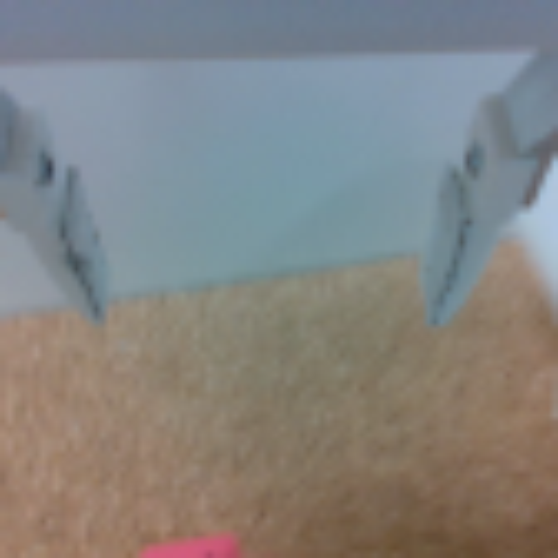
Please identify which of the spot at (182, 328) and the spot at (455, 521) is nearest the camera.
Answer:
the spot at (455, 521)
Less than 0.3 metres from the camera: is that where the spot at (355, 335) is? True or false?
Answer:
false
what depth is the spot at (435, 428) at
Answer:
0.339 metres
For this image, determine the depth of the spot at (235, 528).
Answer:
0.311 metres
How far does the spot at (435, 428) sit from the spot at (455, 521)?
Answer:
0.048 metres
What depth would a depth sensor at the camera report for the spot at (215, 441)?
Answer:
0.345 metres
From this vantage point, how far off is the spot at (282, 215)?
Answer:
0.388 metres
